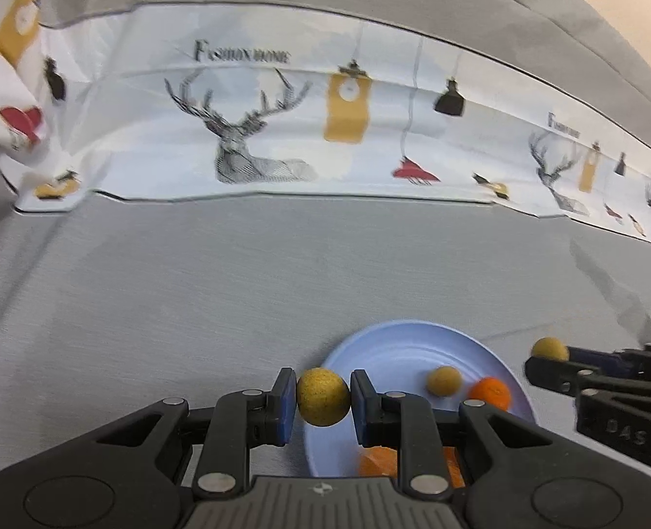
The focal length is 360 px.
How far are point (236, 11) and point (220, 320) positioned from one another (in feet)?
1.23

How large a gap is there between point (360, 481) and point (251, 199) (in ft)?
1.19

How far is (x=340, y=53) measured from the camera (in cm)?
44.1

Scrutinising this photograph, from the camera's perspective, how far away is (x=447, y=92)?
506 millimetres

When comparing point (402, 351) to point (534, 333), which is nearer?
point (402, 351)

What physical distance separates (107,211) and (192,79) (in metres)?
0.21

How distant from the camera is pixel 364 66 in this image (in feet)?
1.51

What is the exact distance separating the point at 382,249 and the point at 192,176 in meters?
0.23

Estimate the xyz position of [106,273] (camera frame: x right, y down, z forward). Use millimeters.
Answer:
(-194, 4, 278)

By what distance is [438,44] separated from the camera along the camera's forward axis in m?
0.46

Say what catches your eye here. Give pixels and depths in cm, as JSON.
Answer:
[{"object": "small round speckled tan-yellow fruit", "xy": [323, 398], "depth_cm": 12.9}, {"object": "grey tablecloth", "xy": [188, 281], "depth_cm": 29.8}, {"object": "round pale-blue plate", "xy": [383, 348], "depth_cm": 28.6}]

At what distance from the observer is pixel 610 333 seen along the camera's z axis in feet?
1.27

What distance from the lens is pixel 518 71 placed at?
1.645 ft

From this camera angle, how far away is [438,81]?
495 mm

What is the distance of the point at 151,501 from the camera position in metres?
0.05

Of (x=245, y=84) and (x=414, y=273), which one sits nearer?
(x=414, y=273)

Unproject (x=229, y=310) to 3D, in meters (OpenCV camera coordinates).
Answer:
(-0.079, 0.038, 0.290)

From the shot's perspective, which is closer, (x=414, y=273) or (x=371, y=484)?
(x=371, y=484)
